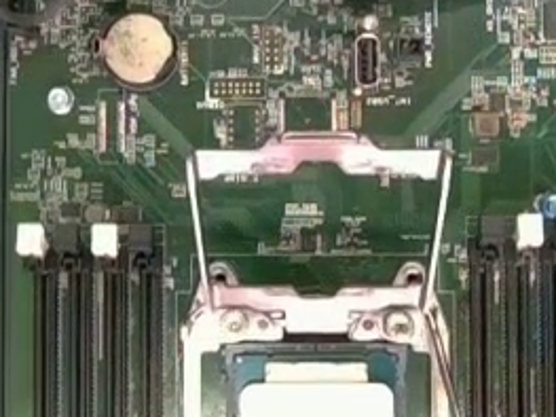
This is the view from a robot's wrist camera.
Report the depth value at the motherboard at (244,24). Maybe 24.2 cm.
